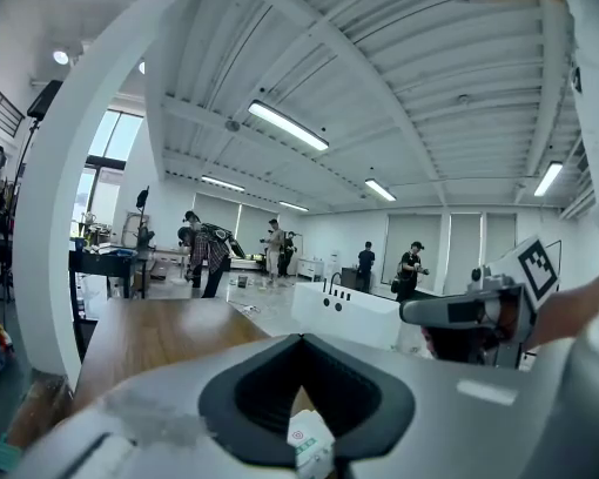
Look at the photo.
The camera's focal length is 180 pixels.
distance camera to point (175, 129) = 2.58 m
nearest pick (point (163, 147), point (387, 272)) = point (163, 147)
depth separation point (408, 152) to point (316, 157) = 0.72 m
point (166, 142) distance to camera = 2.98 m
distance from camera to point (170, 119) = 2.27 m
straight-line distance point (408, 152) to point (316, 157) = 1.63 m
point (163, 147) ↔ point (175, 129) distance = 0.91 m
